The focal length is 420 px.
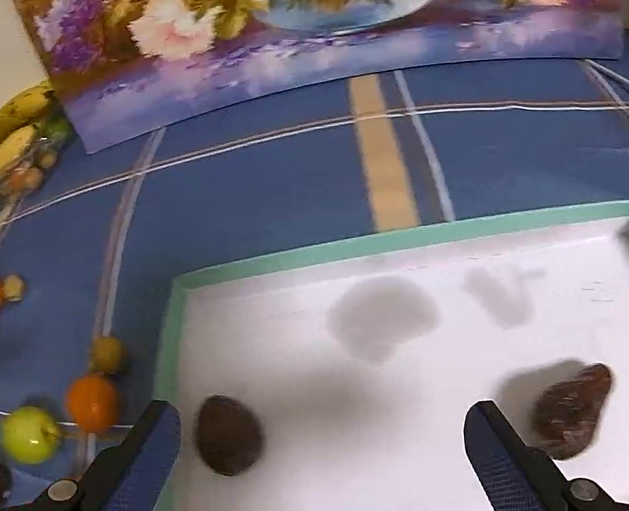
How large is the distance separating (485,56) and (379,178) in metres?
0.192

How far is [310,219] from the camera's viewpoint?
264 mm

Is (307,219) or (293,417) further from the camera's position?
(307,219)

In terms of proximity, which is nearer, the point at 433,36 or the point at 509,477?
the point at 509,477

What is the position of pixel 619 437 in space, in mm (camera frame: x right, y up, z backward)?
(153, -87, -150)

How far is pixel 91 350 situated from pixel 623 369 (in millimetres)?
313

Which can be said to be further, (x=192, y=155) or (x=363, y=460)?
(x=192, y=155)

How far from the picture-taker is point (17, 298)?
30.2 cm

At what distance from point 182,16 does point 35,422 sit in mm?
344

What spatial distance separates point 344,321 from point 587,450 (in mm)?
148

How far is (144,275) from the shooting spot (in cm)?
27.7

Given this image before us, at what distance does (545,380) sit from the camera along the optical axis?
0.583ft

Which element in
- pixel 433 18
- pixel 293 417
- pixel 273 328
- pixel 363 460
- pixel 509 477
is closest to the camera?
pixel 509 477

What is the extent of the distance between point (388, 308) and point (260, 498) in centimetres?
12.1

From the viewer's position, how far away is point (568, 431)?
137 mm

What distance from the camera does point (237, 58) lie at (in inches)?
13.66

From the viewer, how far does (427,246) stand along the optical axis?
22.1 cm

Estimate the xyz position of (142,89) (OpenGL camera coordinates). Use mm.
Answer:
(-170, 168, -363)

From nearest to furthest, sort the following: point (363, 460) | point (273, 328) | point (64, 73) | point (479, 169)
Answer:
point (363, 460)
point (273, 328)
point (479, 169)
point (64, 73)

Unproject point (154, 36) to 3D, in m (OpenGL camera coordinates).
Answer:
(-0.148, 0.207, -0.326)

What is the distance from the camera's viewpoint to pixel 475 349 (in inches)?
7.76

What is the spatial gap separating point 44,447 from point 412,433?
0.222m

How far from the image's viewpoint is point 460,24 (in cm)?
31.7
